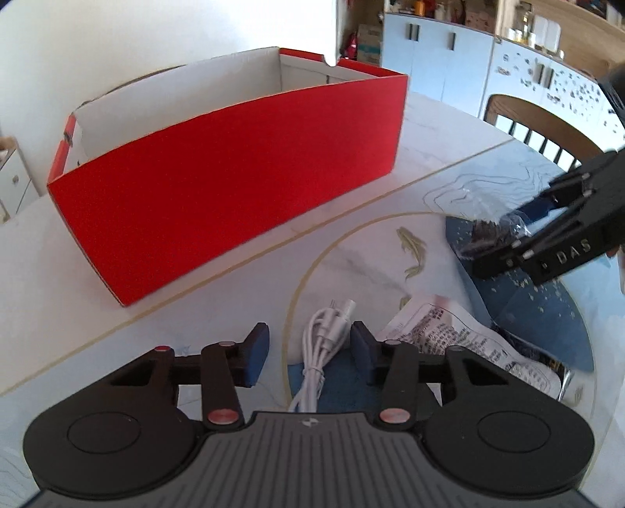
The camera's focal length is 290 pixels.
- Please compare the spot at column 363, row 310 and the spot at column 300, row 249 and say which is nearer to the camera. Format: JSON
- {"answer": "spot at column 363, row 310"}
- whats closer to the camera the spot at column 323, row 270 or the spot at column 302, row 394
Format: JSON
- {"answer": "spot at column 302, row 394"}
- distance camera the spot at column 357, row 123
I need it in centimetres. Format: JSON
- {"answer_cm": 20.9}
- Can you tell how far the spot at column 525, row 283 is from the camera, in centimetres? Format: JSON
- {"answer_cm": 19.2}
